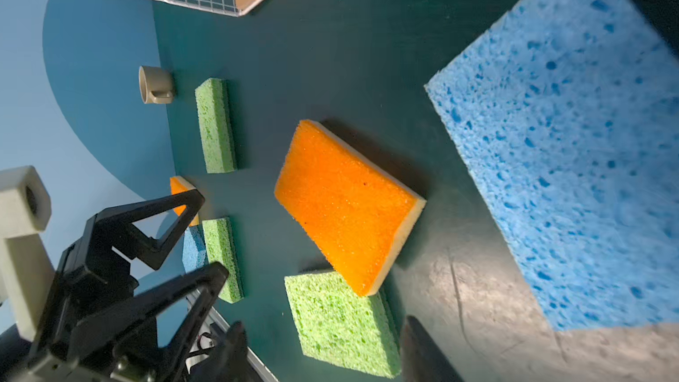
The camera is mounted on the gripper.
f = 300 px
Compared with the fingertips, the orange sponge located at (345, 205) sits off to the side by 2.1 cm to the right.
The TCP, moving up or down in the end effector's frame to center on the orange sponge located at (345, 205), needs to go 2.6 cm down.
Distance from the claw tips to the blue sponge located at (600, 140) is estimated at 11.9 cm.
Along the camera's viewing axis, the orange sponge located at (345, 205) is 20.2 cm out.
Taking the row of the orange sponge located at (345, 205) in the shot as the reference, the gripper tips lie below it.
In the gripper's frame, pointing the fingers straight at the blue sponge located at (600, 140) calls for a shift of 10.4 cm to the right and 4.6 cm up.
